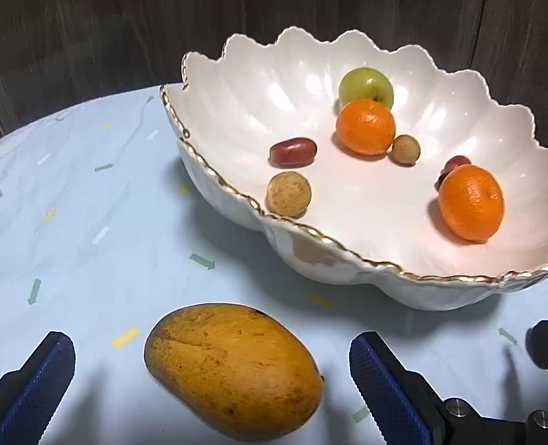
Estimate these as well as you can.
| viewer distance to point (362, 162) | 25.0 cm |
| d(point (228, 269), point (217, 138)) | 9.0 cm |
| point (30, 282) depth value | 15.9 cm |
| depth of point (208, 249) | 19.2 cm |
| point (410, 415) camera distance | 7.2 cm |
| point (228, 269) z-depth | 18.4 cm |
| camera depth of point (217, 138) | 22.2 cm |
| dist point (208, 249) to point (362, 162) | 13.2 cm |
